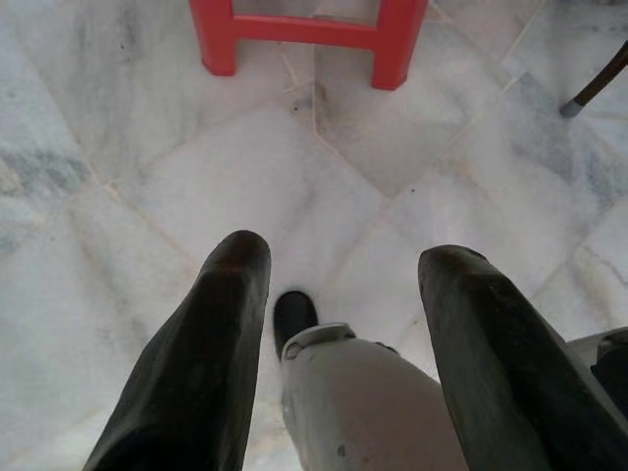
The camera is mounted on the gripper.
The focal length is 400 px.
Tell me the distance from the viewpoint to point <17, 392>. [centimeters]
61.2 centimeters

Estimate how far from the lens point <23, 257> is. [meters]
0.626 meters

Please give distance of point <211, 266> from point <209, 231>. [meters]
0.576 meters

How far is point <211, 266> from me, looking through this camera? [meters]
0.083 meters

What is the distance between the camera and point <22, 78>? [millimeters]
652 millimeters

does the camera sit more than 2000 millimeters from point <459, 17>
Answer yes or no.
No

